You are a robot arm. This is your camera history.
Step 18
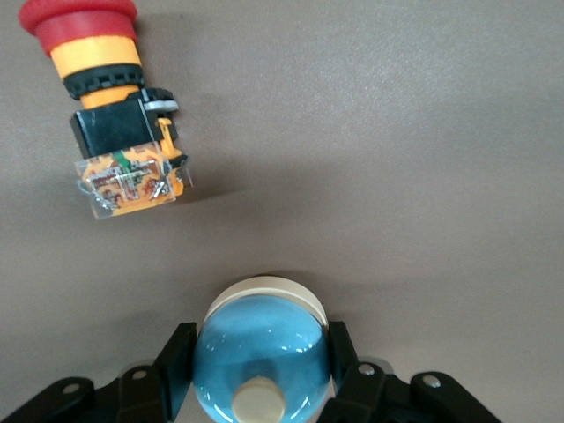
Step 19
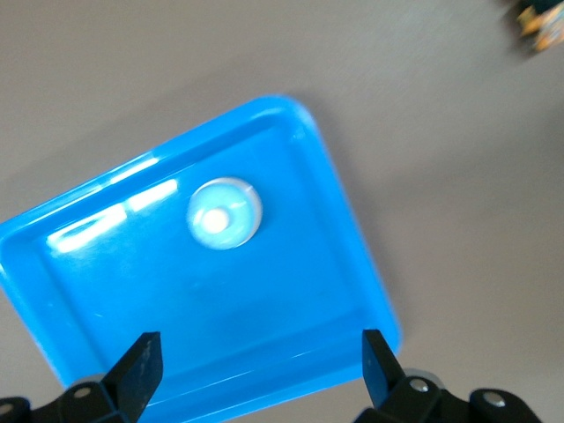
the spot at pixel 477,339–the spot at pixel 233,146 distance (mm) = 299
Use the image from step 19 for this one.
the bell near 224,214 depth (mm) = 278
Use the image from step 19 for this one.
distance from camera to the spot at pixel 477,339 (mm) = 330
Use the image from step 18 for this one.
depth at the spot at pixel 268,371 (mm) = 124
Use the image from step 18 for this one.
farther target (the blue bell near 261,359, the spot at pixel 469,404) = blue bell near 261,359
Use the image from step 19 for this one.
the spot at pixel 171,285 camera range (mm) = 342
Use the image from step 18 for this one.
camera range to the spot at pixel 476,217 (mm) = 158
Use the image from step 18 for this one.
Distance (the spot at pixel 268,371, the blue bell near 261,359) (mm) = 5
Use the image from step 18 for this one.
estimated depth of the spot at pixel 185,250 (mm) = 162
